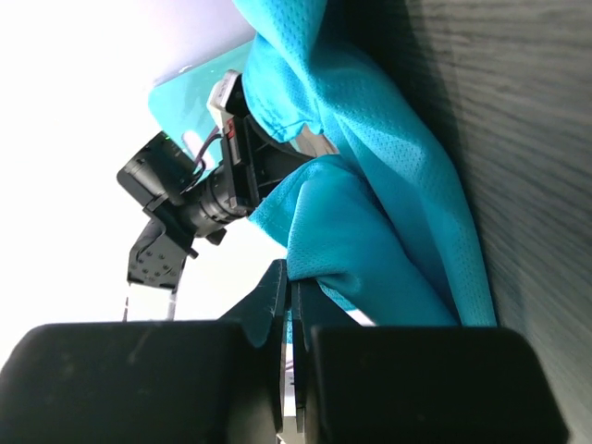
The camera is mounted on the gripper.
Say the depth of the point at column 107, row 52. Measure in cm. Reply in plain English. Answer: Somewhere near 55.4 centimetres.
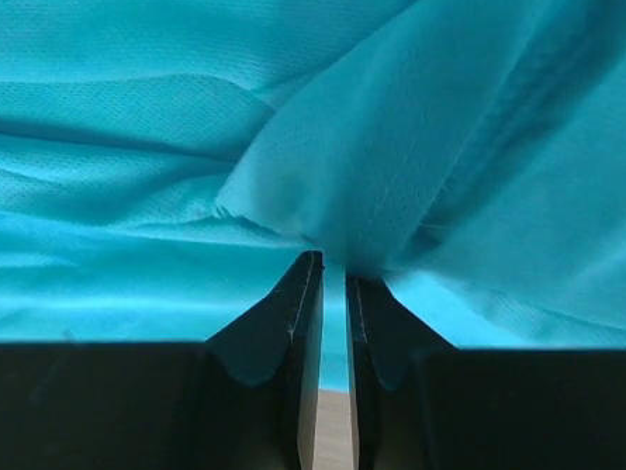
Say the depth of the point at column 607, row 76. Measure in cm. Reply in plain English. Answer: Somewhere near 10.6 centimetres.
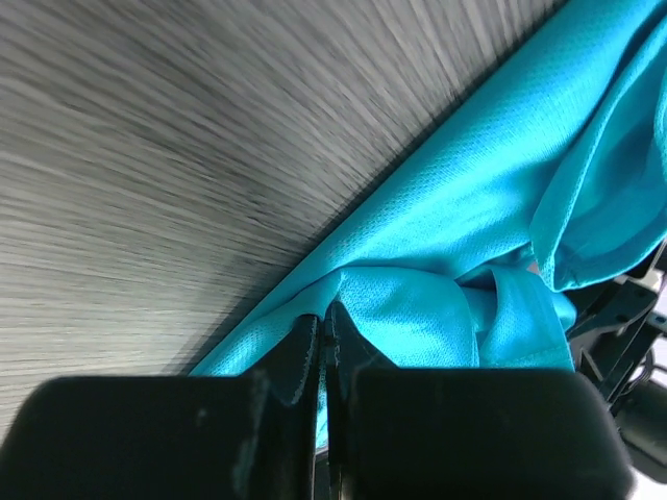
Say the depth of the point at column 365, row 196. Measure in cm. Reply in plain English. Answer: Somewhere near 12.6 centimetres.
